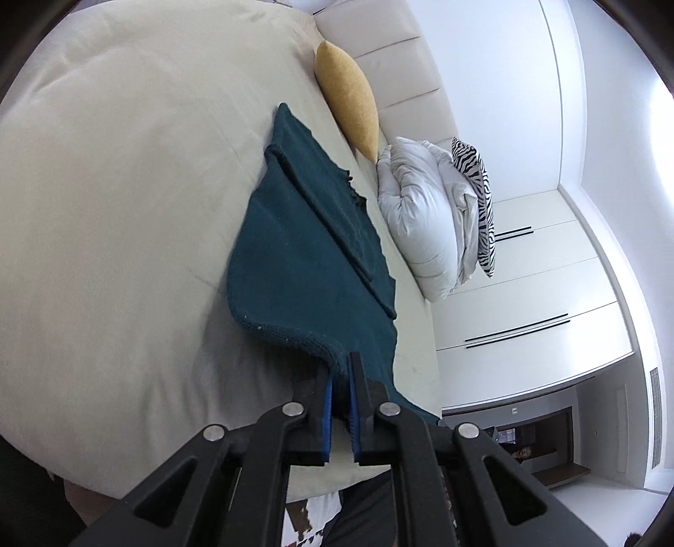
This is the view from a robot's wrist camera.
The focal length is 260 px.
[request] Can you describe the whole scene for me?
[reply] A black gripper with blue-edged fingers reaches over a bed covered in cream fabric, where a dark teal garment is laid out. A mustard-yellow cushion rests near the padded headboard, with bunched white bedding and a black-and-white striped pillow beside it. White cabinets with dark handles stand in the background of the bright room.
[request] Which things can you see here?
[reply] A bed, a dark teal garment, a yellow cushion, white bedding, a zebra-striped pillow, white cabinets and a black gripper.
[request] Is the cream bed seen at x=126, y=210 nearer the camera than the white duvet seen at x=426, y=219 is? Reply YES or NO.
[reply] YES.
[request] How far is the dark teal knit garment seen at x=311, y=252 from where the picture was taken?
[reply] 13.1 inches.
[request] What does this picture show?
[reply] It shows a wide-angle view of a black gripper at the edge of a dark teal garment spread on a cream-covered bed.
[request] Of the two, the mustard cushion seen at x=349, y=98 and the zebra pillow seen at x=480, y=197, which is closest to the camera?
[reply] The mustard cushion.
